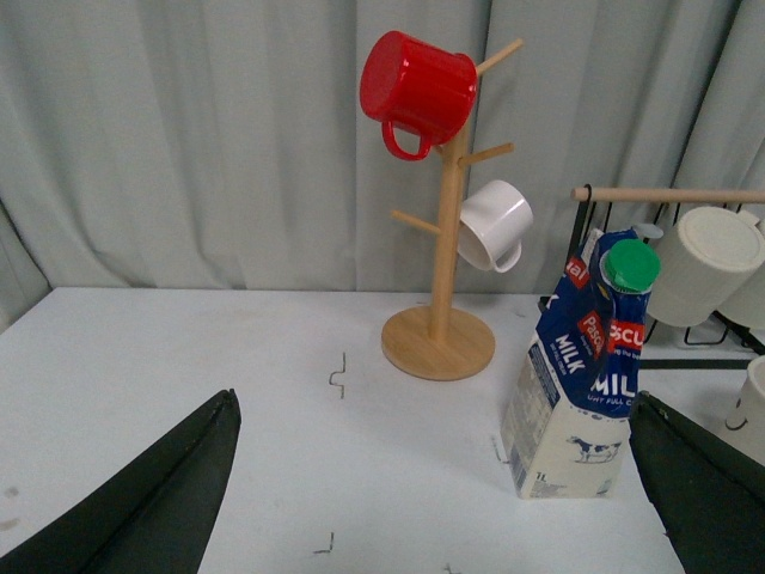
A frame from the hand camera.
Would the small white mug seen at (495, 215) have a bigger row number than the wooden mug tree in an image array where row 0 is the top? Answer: no
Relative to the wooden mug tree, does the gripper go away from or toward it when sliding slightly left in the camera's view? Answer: away from
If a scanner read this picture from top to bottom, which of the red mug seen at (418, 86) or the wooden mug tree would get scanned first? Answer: the red mug
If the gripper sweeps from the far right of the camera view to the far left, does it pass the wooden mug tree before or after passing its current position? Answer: before
